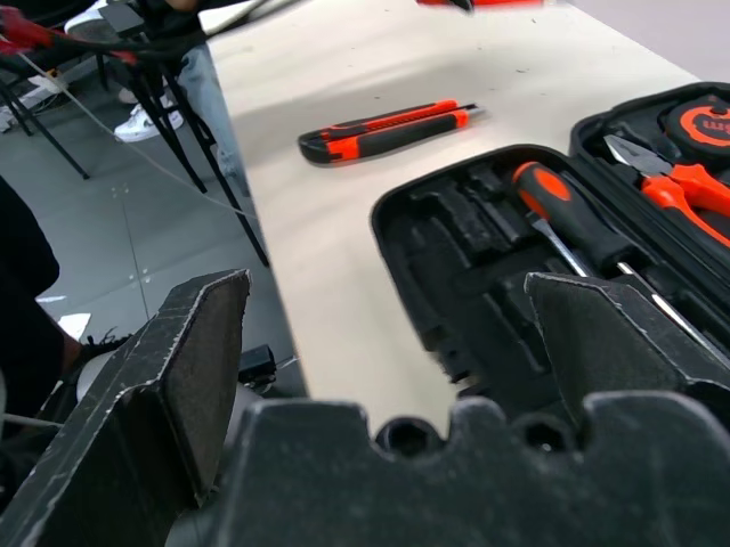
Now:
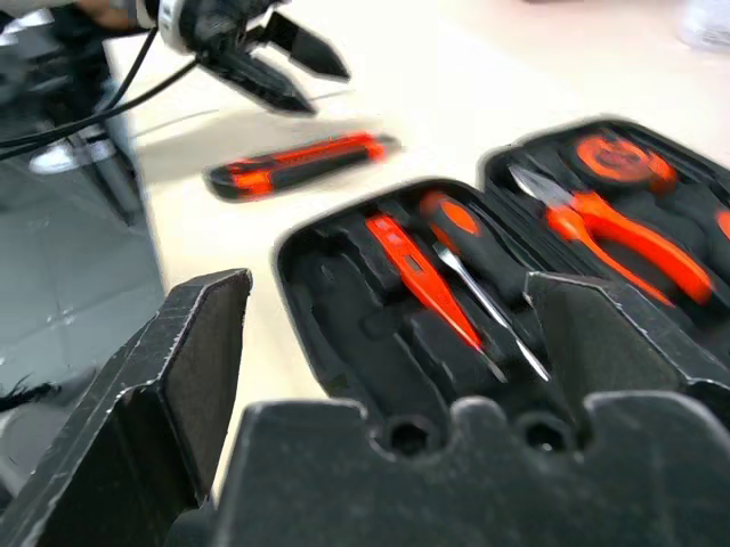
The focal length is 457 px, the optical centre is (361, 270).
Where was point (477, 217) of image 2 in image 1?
[569, 184]
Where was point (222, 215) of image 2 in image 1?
[313, 179]
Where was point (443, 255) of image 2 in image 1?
[533, 222]
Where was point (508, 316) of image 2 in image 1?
hidden
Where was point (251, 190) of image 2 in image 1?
[340, 155]
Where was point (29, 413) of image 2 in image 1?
hidden
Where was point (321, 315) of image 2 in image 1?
[414, 273]
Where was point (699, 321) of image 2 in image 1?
out of view
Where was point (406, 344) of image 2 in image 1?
[496, 303]
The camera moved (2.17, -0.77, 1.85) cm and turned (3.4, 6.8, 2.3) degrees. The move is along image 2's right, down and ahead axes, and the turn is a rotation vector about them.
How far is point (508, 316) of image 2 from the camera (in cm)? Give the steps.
Match in image 1: hidden, so can't triangulate
Estimated depth ≈ 23.4 cm
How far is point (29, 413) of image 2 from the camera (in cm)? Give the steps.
Match in image 1: hidden, so can't triangulate
Estimated depth ≈ 36.2 cm
